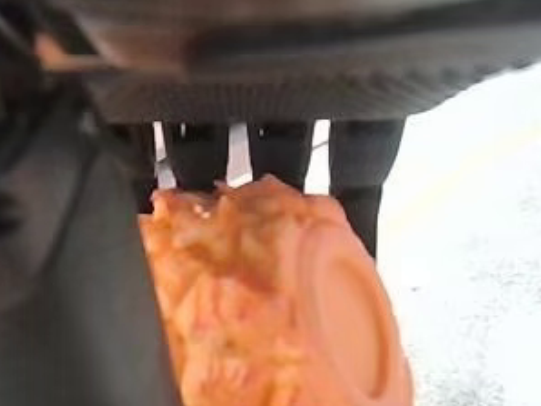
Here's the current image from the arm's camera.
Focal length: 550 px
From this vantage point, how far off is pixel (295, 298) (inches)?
About 4.0 in
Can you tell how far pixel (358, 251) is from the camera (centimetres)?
About 11.9 cm
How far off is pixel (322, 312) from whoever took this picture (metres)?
About 0.106 m
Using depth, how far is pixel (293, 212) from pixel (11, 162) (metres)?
About 0.067 m
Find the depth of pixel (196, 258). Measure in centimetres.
About 10.8 cm
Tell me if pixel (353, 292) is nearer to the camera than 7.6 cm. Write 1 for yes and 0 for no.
0
